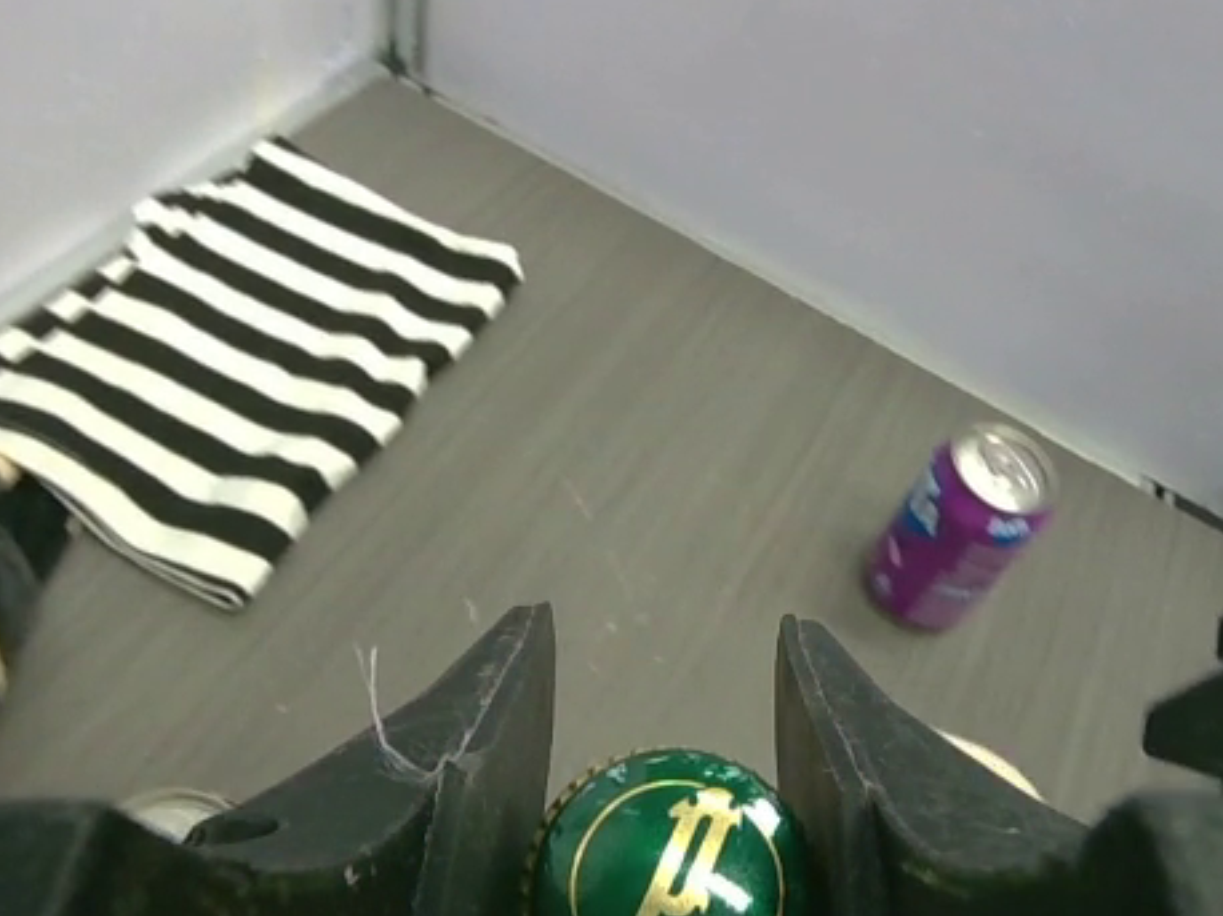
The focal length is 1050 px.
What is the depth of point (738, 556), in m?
0.59
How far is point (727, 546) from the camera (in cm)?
59.0
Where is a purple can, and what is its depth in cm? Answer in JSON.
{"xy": [978, 503], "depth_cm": 49.8}
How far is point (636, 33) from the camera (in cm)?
70.2
